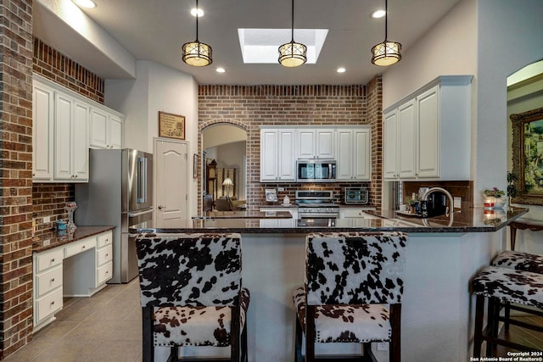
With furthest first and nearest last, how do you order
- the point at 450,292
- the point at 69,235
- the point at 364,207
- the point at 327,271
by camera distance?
the point at 364,207
the point at 69,235
the point at 450,292
the point at 327,271

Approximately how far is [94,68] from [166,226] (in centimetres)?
343

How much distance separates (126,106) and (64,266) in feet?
7.97

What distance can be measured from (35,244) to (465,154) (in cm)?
411

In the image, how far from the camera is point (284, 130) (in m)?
5.34

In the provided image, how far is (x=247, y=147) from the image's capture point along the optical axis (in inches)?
223

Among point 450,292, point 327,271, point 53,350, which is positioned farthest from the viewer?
point 53,350

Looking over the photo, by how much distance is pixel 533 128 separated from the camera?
3.90 meters

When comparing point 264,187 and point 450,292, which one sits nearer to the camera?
point 450,292

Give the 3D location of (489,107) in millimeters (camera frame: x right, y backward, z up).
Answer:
(2059, -2756, 698)

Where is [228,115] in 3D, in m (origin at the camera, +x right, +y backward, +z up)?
(-0.82, -5.59, 1.25)

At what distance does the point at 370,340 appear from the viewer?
1393 mm

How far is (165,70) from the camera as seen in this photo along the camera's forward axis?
4.69m

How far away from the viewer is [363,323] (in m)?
1.40

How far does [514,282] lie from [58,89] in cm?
418

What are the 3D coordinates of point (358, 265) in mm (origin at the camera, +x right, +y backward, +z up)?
(392, -1314, -383)

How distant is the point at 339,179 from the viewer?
5.32 m

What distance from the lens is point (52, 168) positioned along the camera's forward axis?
117 inches

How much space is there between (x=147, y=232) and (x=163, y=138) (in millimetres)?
3275

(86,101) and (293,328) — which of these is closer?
(293,328)

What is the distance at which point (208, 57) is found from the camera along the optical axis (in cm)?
239

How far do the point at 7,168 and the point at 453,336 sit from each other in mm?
3409
